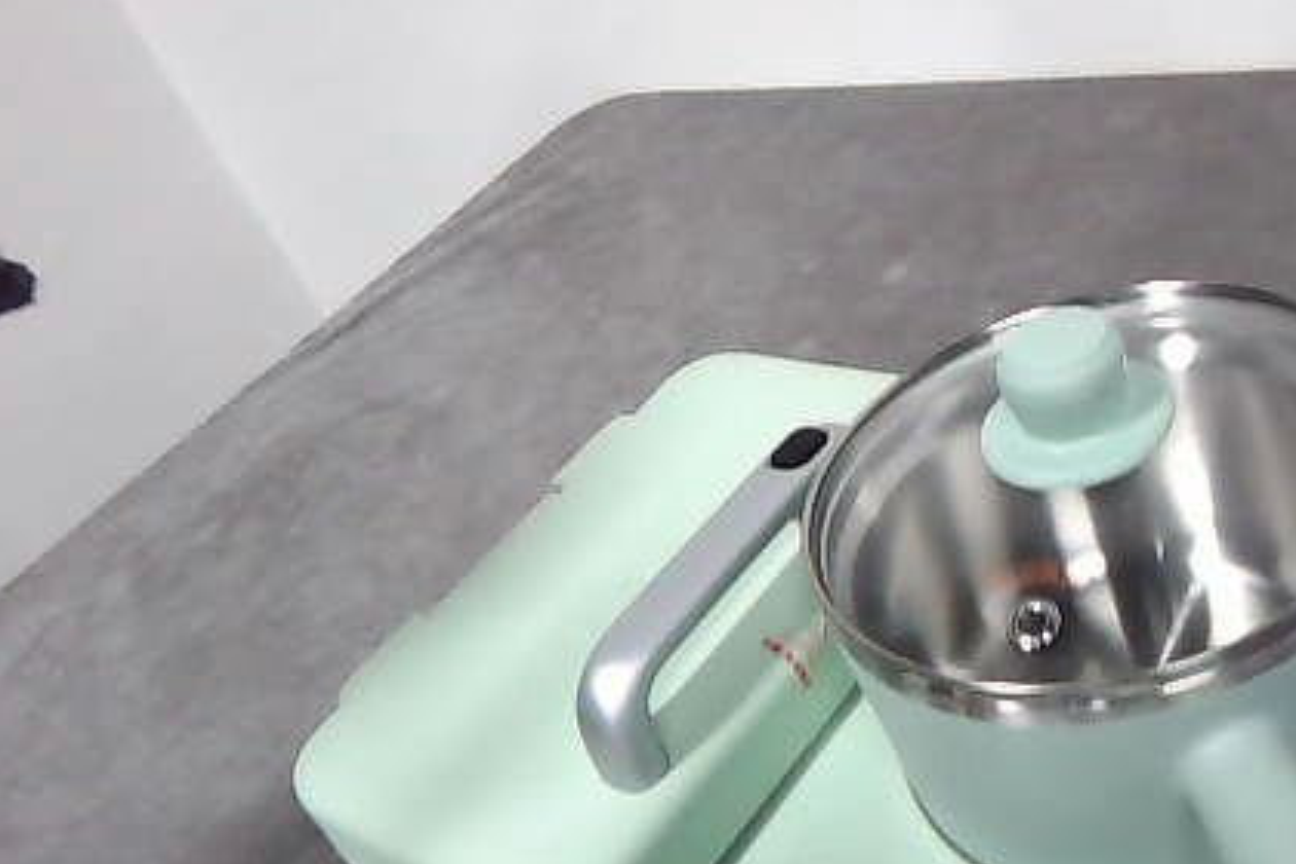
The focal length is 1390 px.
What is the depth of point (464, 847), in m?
0.432
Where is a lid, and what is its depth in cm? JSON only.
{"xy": [1134, 489], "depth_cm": 35.3}
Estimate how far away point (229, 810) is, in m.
0.631
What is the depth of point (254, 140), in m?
1.523
